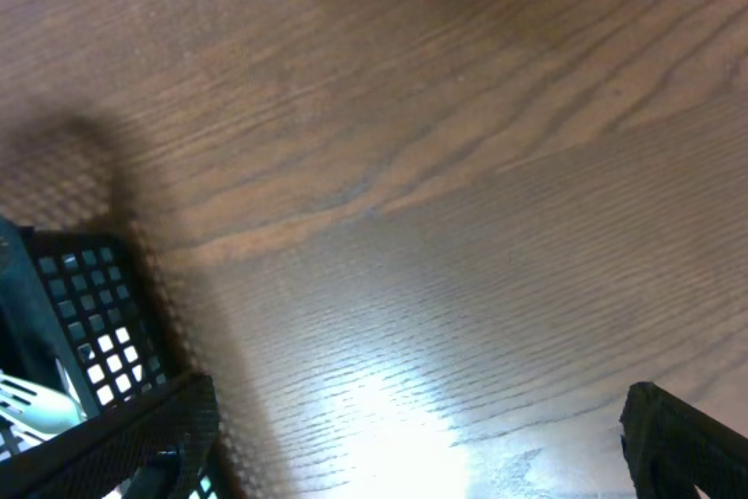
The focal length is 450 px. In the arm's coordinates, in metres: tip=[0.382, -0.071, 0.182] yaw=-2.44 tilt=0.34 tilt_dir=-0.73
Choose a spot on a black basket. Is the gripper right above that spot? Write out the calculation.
Black basket: at (88, 320)
Spot straight below the gripper: (432, 273)
Gap right in the image ≈ -0.181 m
Gap up in the image ≈ -0.019 m
Image right, in the arm's axes = (cos(yaw), sin(yaw)) = (cos(-2.44), sin(-2.44)) = (-0.764, -0.645)
Image up, in the arm's axes = (-sin(yaw), cos(yaw)) = (0.645, -0.764)
Move = gap right × image right + gap up × image up = -0.181 × (-0.764, -0.645) + (-0.019) × (0.645, -0.764) = (0.126, 0.131) m
New position = tip + move = (0.382, -0.071) + (0.126, 0.131) = (0.508, 0.060) m
Distance to move = √(0.126² + 0.131²) = 0.182 m
Lined up (within 0.02 m)? 0.182 ≥ 0.02, so no
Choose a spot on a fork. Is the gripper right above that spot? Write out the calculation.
Fork: at (45, 410)
Spot straight below the gripper: (432, 273)
Gap right in the image ≈ -0.247 m
Gap up in the image ≈ -0.090 m
Image right, in the arm's axes = (cos(yaw), sin(yaw)) = (cos(-2.44), sin(-2.44)) = (-0.764, -0.645)
Image up, in the arm's axes = (-sin(yaw), cos(yaw)) = (0.645, -0.764)
Move = gap right × image right + gap up × image up = -0.247 × (-0.764, -0.645) + (-0.090) × (0.645, -0.764) = (0.131, 0.228) m
New position = tip + move = (0.382, -0.071) + (0.131, 0.228) = (0.513, 0.157) m
Distance to move = √(0.131² + 0.228²) = 0.263 m
Lined up (within 0.02 m)? 0.263 ≥ 0.02, so no
